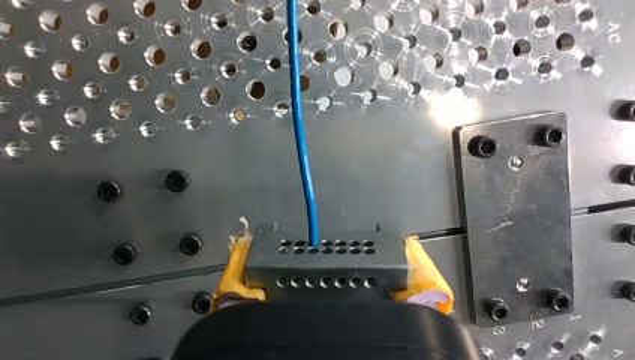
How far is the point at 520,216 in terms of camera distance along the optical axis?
215 mm

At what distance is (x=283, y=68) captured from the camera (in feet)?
0.655

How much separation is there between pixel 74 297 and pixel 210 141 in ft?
0.329

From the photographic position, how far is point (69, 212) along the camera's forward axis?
0.682 feet

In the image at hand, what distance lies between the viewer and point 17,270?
212mm

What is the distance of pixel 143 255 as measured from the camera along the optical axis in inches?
8.41

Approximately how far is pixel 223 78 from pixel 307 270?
0.122 metres

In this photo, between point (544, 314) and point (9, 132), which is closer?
point (9, 132)

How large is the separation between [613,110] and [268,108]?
160 mm

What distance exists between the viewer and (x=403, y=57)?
0.201m

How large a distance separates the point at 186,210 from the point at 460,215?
0.427 feet

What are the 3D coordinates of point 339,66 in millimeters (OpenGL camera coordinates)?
(9, 56, -201)

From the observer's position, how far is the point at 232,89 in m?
0.201

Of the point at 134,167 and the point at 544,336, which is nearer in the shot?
the point at 134,167

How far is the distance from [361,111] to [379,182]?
1.34 inches

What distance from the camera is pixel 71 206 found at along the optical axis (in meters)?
0.207

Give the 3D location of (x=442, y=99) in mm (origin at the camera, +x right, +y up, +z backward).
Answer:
(56, 42, -206)

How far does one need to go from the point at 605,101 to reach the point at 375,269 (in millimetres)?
169

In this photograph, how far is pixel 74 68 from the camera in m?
0.196

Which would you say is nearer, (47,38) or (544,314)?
(47,38)

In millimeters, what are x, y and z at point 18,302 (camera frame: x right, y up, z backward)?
(-143, -52, -215)
